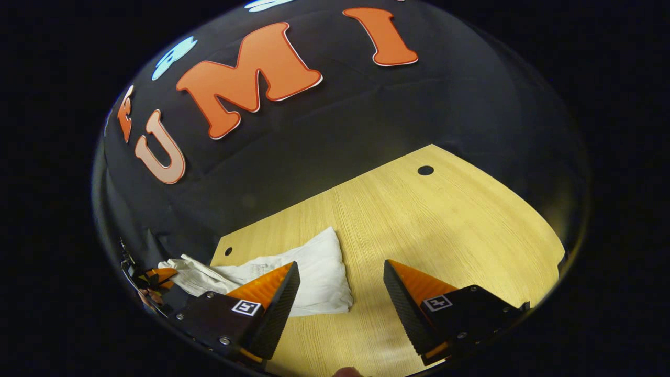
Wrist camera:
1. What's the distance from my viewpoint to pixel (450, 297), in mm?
62
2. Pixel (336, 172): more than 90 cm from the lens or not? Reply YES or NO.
NO
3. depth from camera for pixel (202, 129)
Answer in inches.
13.3
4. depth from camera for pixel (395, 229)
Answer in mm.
384
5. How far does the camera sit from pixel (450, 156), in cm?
48.7
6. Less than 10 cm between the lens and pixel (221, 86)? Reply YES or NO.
NO
